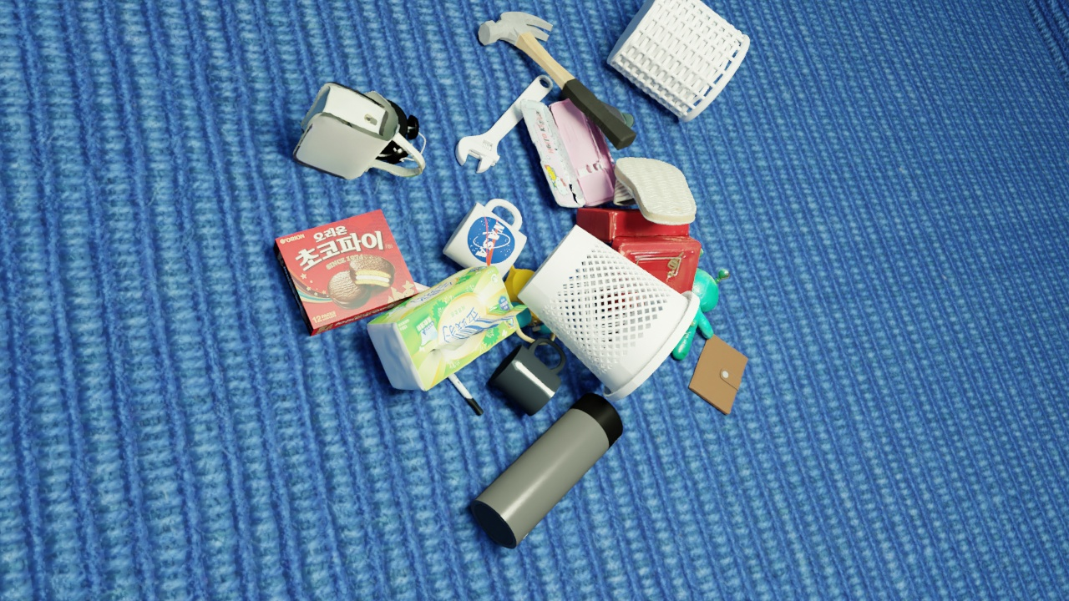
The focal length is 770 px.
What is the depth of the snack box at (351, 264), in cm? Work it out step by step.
Endpoints: (291, 288), (400, 251)
True size ≈ 15.7 cm
Size in the image = √((400 − 291)² + (288 − 251)²) = 115 px
Distance = focal length × true size ÷ size in the image = 770 × 15.7 ÷ 115 = 105.1 cm
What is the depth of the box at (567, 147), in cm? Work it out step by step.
Endpoints: (555, 102), (595, 206)
True size ≈ 19.0 cm
Size in the image = √((595 − 555)² + (206 − 102)²) = 111 px
Distance = focal length × true size ÷ size in the image = 770 × 19.0 ÷ 111 = 131.8 cm
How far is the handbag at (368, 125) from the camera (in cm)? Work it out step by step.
Endpoints: (293, 156), (423, 156)
True size ≈ 18.3 cm
Size in the image = 423 − 293 = 130 px
Distance = focal length × true size ÷ size in the image = 770 × 18.3 ÷ 130 = 108.4 cm
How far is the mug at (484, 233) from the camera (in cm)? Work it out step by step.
Endpoints: (509, 201), (464, 267)
True size ≈ 12.0 cm
Size in the image = √((509 − 464)² + (267 − 201)²) = 80 px
Distance = focal length × true size ÷ size in the image = 770 × 12.0 ÷ 80 = 115.5 cm
